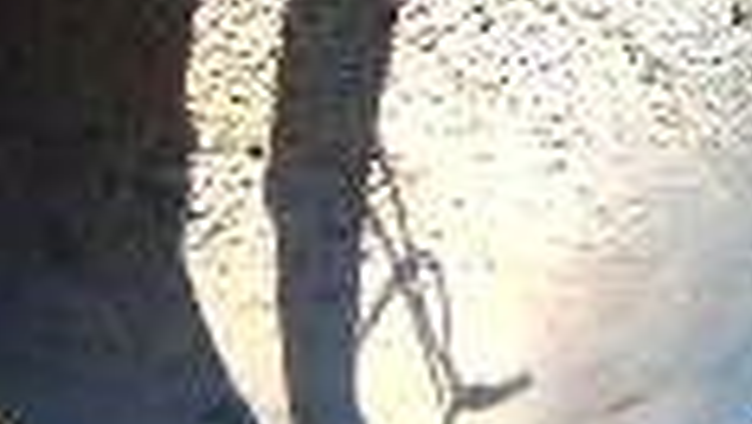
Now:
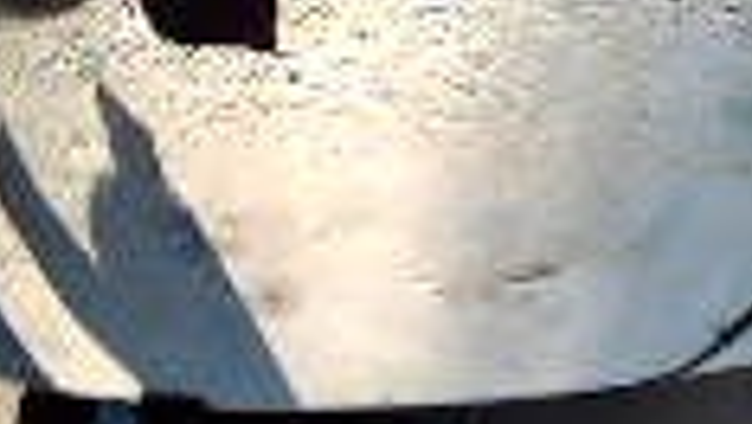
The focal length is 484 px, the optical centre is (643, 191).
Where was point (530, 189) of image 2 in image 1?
[637, 332]
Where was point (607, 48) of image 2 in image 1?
[735, 186]
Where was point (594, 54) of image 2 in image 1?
[722, 194]
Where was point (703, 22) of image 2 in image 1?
out of view
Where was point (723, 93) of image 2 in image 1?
out of view
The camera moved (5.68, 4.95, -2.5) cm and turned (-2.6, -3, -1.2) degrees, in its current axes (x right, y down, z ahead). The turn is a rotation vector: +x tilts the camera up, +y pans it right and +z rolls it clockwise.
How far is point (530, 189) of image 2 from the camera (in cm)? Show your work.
Match in image 1: (637, 332)
Lens distortion: small
With the camera's turn undone = (637, 332) rotated by (2.6, 3, 1.2) degrees = (660, 309)
Disparity in x = 660 - 530 = 130 px
Pixels from centre = 660 - 643 = 17 px
Depth = (focal length * move right - pixels from centre * move ahead) / disparity = (484 * 5.68 - 17 * (-2.5)) / 130 = (2749.12 - (-42.5)) / 130 = 2791.62 / 130 = 21.5 cm
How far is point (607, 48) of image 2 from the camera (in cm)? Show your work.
Match in image 1: (735, 186)
Lens distortion: small
With the camera's turn undone = (735, 186) rotated by (2.6, 3, 1.2) degrees = (762, 166)
Disparity in x = 762 - 607 = 155 px
Pixels from centre = 762 - 643 = 119 px
Depth = (focal length * move right - pixels from centre * move ahead) / disparity = (484 * 5.68 - 119 * (-2.5)) / 155 = (2749.12 - (-297.5)) / 155 = 3046.62 / 155 = 19.7 cm
